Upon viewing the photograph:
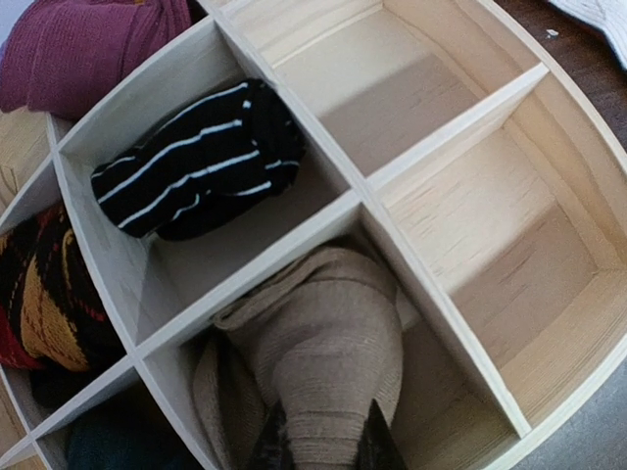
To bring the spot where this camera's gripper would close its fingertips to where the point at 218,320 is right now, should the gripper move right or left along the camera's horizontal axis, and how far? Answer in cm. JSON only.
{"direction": "left", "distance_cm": 3.1}

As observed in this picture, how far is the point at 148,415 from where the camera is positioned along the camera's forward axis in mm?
114

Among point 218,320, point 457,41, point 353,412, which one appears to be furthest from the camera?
point 457,41

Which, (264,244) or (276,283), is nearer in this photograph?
(276,283)

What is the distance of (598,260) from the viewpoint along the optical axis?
114 mm

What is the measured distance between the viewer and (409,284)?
0.098m

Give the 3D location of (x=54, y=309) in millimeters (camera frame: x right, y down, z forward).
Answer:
(-92, 23, 86)

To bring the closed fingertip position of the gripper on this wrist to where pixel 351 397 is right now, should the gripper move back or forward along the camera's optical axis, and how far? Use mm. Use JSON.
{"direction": "back", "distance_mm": 20}

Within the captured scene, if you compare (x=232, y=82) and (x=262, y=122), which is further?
(x=232, y=82)

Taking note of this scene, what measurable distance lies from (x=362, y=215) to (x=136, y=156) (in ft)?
0.275

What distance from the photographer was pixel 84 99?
0.104 m

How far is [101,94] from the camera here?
0.350 ft

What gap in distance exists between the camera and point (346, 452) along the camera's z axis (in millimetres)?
66

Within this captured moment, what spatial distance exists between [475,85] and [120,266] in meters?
0.166

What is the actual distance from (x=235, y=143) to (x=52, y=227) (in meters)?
0.078

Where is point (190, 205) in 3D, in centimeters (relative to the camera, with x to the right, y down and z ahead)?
(-4.9, -1.4, 11.5)

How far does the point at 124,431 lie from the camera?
9.9 centimetres

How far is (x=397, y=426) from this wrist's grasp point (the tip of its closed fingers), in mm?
45

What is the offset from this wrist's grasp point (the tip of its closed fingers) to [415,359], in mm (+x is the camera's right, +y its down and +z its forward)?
(36, -6, 29)

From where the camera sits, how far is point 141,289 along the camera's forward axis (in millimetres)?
107

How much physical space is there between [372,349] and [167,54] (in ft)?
0.394

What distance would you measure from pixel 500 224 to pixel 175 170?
0.127m

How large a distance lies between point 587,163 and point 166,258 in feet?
0.583

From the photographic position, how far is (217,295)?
8.4cm

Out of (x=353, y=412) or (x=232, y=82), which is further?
(x=232, y=82)

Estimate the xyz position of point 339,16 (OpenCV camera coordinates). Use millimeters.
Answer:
(8, -109, 133)

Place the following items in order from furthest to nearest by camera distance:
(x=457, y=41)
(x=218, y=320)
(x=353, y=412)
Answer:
(x=457, y=41) → (x=218, y=320) → (x=353, y=412)
